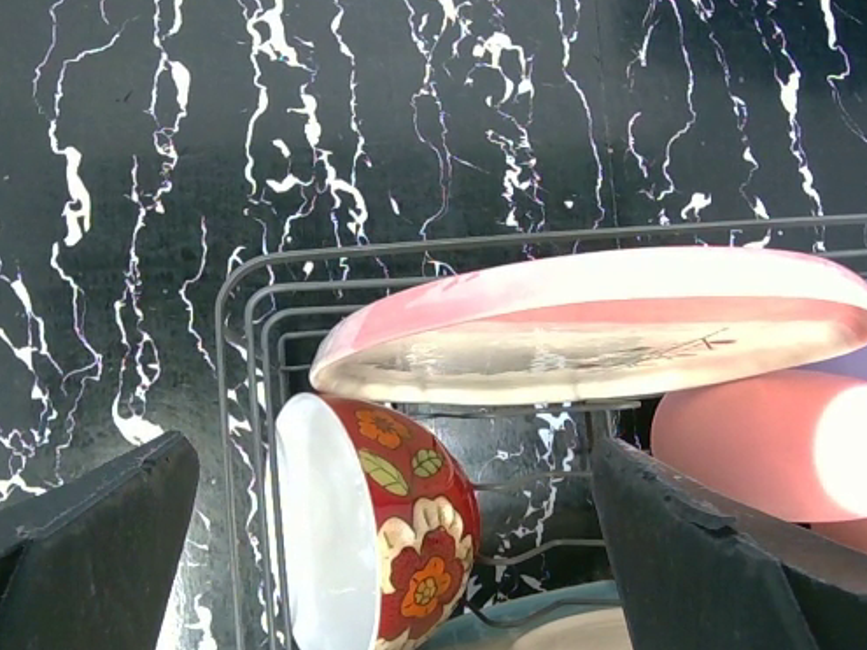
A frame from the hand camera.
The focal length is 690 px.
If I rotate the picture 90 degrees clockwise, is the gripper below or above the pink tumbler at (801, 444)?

Above

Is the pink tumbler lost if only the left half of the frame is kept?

Yes

